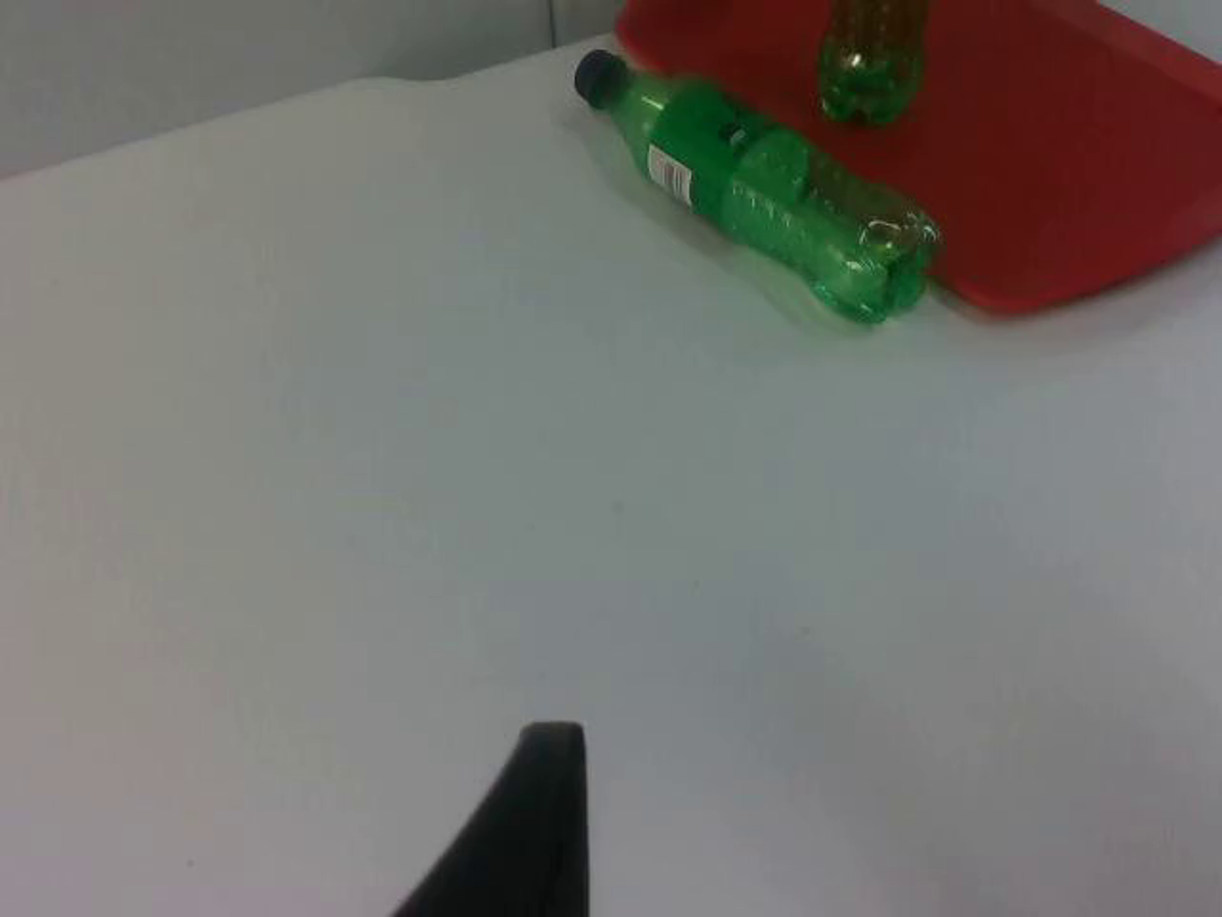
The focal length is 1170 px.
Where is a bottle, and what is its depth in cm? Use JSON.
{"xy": [778, 195], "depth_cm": 57.0}
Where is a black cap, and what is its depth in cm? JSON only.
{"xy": [600, 71], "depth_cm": 66.1}
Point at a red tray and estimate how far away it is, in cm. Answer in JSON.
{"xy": [1058, 142], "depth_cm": 66.4}
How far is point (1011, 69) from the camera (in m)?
0.714
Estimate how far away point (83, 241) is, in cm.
63.6
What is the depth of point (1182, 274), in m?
0.592
